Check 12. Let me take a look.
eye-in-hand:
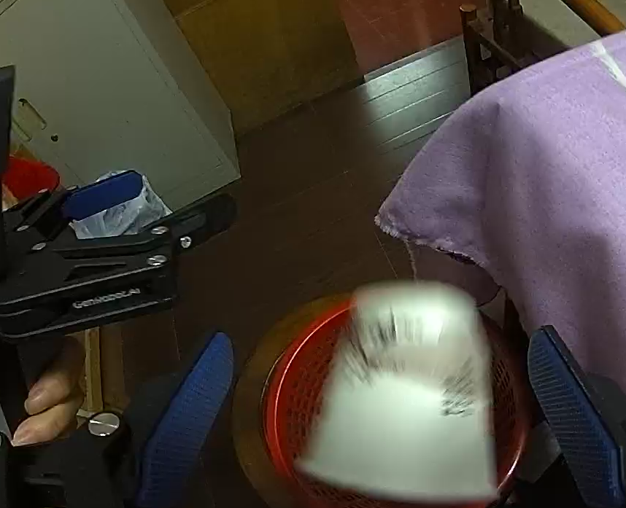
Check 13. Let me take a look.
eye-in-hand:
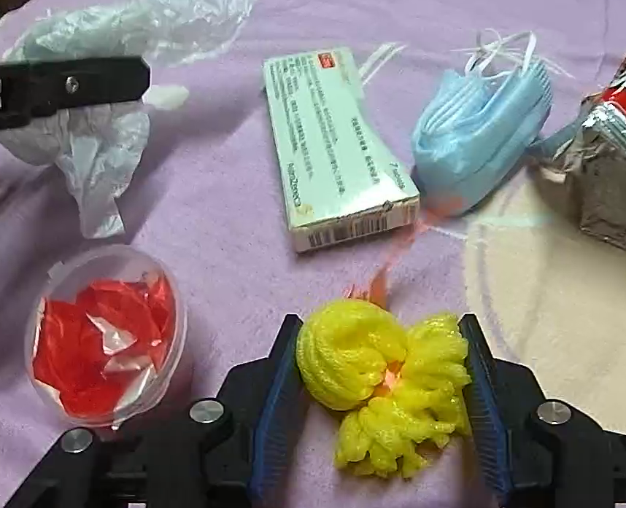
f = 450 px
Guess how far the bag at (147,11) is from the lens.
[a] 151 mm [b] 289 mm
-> a
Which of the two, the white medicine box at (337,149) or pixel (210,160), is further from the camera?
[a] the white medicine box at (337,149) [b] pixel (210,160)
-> b
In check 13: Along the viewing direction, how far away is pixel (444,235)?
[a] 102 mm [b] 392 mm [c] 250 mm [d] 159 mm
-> d
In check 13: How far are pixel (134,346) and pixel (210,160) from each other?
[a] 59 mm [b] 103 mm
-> b
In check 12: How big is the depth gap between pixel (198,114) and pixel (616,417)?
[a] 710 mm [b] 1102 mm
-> b
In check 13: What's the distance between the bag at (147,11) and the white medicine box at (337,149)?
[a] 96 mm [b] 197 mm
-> a
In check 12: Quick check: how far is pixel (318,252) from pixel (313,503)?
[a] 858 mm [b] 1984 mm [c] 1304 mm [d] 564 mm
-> a
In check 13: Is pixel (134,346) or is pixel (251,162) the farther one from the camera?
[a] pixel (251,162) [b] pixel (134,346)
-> a
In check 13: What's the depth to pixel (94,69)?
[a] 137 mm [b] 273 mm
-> a
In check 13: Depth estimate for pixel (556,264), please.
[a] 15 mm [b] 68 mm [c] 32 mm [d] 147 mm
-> d
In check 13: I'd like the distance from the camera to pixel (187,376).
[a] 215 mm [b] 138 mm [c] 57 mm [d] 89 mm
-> b
